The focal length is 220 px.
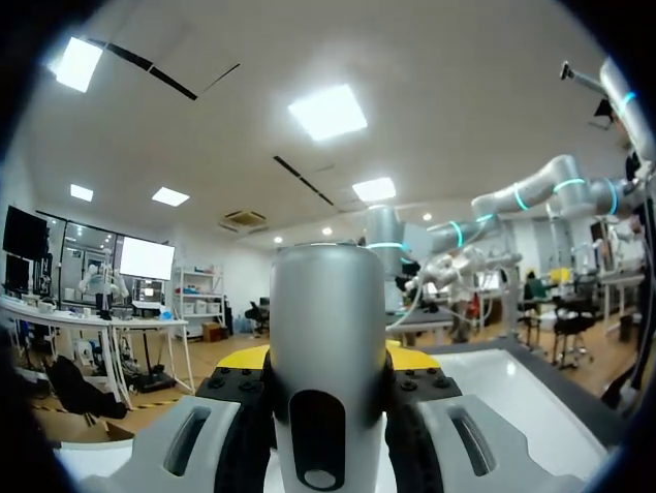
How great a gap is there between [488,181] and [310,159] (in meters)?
2.945

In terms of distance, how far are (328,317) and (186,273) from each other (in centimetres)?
475.9

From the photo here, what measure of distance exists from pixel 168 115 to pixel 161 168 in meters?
1.101

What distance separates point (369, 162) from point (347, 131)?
694mm

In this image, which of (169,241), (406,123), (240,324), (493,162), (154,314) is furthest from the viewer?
(240,324)

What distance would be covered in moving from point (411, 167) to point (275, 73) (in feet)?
7.249

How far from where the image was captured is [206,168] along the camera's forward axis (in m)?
2.537

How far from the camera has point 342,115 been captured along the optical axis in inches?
70.44

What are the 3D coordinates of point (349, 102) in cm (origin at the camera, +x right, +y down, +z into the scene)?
(18.5, -127.9, 163.7)

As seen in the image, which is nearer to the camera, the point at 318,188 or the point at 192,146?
the point at 192,146

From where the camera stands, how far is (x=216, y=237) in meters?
4.936

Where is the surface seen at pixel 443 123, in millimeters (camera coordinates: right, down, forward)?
(1254, -1365, 1880)

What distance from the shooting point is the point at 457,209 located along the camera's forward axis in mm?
3945

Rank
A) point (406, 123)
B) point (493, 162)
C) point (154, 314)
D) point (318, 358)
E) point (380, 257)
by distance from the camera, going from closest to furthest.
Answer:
1. point (318, 358)
2. point (380, 257)
3. point (154, 314)
4. point (406, 123)
5. point (493, 162)

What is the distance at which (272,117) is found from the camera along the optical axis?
1.874m

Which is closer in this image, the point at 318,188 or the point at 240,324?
the point at 318,188

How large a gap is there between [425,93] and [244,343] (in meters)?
4.866

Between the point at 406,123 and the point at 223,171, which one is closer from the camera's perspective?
the point at 406,123

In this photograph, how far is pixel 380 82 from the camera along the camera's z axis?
1480 millimetres

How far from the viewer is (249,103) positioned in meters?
1.647

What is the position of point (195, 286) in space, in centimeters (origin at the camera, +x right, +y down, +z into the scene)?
(-297.8, 87.9, 422.3)

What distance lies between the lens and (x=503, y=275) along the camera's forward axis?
1.667 m

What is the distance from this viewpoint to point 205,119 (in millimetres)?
1698
